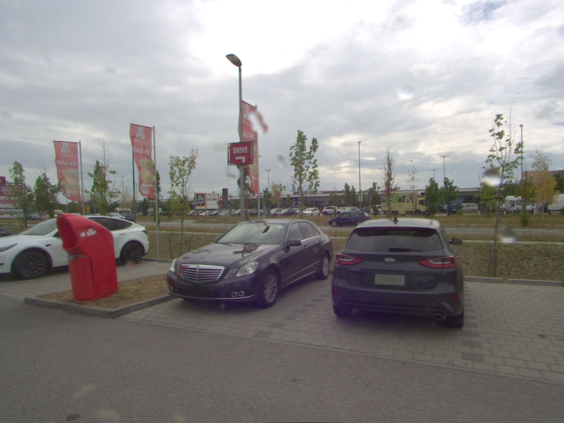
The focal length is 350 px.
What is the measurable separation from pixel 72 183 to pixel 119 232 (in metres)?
16.1

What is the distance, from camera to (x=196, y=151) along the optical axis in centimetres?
1780

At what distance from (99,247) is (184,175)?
1151cm

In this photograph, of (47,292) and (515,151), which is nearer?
(47,292)

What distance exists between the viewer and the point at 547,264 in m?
12.5

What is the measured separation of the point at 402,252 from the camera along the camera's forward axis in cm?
418

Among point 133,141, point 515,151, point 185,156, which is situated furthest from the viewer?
point 133,141

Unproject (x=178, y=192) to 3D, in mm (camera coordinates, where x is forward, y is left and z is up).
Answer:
(18582, 5412, 949)

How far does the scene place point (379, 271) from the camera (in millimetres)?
4276

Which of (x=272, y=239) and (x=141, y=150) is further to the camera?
(x=141, y=150)

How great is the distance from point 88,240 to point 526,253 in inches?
586

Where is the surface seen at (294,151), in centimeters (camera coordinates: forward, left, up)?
(1406, -53, 233)

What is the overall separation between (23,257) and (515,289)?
11.6m

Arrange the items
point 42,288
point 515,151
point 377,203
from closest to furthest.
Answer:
point 42,288 < point 515,151 < point 377,203

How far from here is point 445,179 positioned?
186 ft

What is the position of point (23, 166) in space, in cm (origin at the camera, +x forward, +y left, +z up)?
(2986, 2103, 356)

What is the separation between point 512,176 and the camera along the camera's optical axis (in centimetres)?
1066

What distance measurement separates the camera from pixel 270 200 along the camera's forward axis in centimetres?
5010

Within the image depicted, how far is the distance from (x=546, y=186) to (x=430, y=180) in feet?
44.4

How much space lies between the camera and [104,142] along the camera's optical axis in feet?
72.6

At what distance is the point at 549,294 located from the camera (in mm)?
6348

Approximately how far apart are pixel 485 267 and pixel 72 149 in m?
25.8

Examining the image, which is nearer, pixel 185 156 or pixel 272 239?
pixel 272 239
